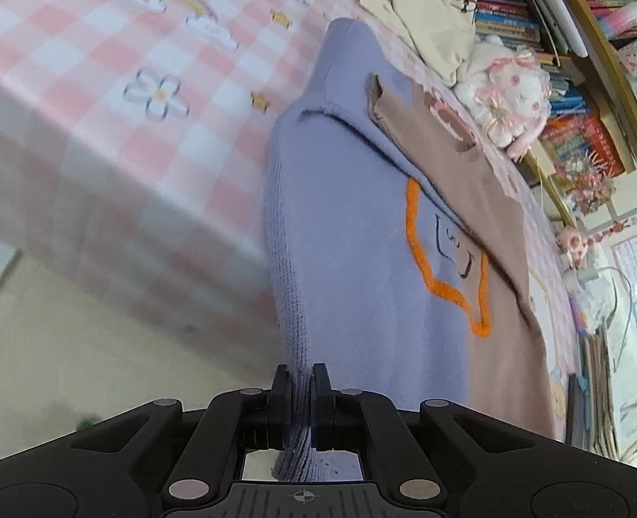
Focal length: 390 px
the plush toy at (511, 88) vs the sweater at (357, 257) farther: the plush toy
distance from camera to the spot at pixel (72, 62): 166 mm
sensor-to-pink checked tablecloth at (56, 73) distance: 157 mm
camera distance the spot at pixel (170, 282) minus the spot at pixel (437, 419): 135 mm
closer to viewer the spot at pixel (215, 287) vs the spot at pixel (358, 127): the spot at pixel (215, 287)
